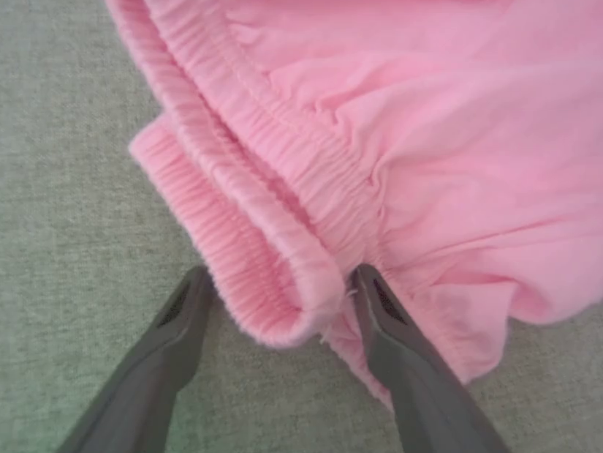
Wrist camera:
Prompt: closer one? the spot at (521, 362) / the spot at (123, 424)
Response: Looking at the spot at (521, 362) and the spot at (123, 424), the camera sits closer to the spot at (123, 424).

Prompt: Tell me the distance from the viewpoint to the spot at (115, 156).
Response: Measured from the camera, the spot at (115, 156) is 10.9 cm away.

Prompt: Which is at a greater distance from the camera, the spot at (63, 290) or the spot at (80, 72)?
Response: Between the spot at (80, 72) and the spot at (63, 290), the one that lies farther from the camera is the spot at (80, 72).

Prompt: Find the distance between the spot at (63, 290) and the spot at (80, 72).
Response: The real-world distance between the spot at (63, 290) and the spot at (80, 72) is approximately 7.4 cm.

